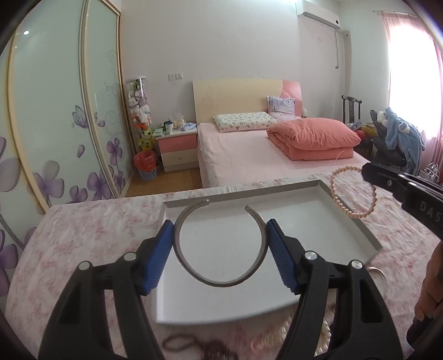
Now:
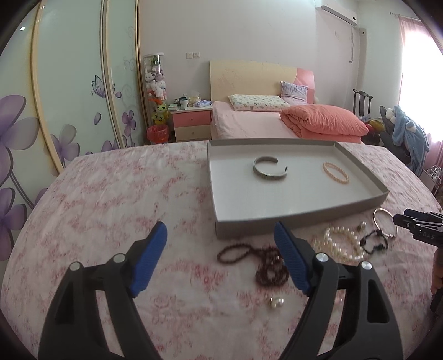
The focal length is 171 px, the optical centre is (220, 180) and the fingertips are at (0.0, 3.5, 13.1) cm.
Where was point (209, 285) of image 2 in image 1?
out of view
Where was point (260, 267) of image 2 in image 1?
[202, 358]
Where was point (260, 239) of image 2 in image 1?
[206, 330]
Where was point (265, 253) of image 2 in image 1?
[208, 346]
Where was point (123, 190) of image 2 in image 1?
[85, 257]
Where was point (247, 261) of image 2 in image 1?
[191, 351]
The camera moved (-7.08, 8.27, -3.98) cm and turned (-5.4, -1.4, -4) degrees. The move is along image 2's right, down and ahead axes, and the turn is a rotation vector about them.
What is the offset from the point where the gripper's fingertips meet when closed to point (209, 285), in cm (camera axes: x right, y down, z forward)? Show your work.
In image 1: out of view, so can't triangulate
Estimated depth: about 14.7 cm
Right of the camera: about -1.1 cm
Down from the camera: about 10.5 cm
From the fingertips = (right, down, depth) - fingertips = (-1.1, 10.5, 14.7) - (0.0, 3.5, 13.1) = (-1.1, 7.0, 1.6) cm
Would the fingertips close on that exact spot? no
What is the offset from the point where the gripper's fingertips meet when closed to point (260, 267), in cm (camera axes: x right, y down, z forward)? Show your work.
In image 1: (202, 358)
Lens distortion: too large to triangulate
Estimated depth: about 16.0 cm
Right of the camera: about 4.2 cm
Down from the camera: about 9.1 cm
From the fingertips = (right, down, depth) - fingertips = (4.2, 9.1, 16.0) - (0.0, 3.5, 13.1) = (4.2, 5.6, 2.9) cm
Would the fingertips close on that exact spot? no
